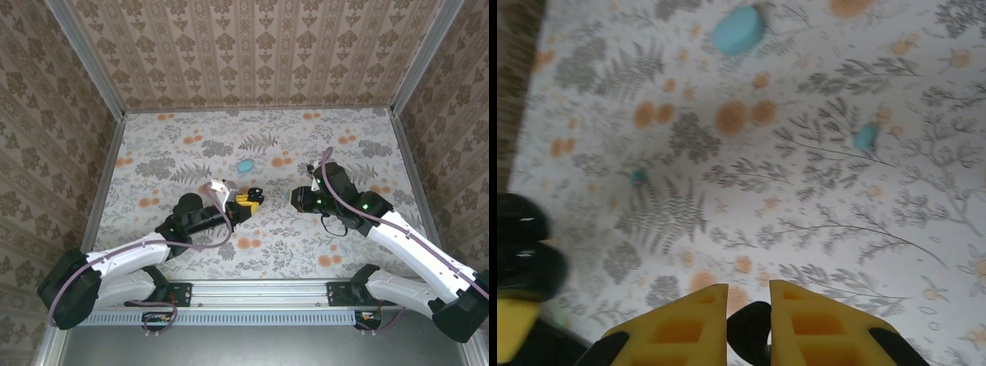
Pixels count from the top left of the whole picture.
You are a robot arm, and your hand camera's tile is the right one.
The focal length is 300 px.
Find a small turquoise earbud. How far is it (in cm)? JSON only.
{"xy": [865, 137], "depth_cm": 25.3}
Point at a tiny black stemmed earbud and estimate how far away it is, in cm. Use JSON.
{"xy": [749, 329], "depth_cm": 9.2}
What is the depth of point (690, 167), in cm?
36.2
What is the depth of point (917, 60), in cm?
25.3
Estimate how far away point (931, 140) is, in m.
0.240
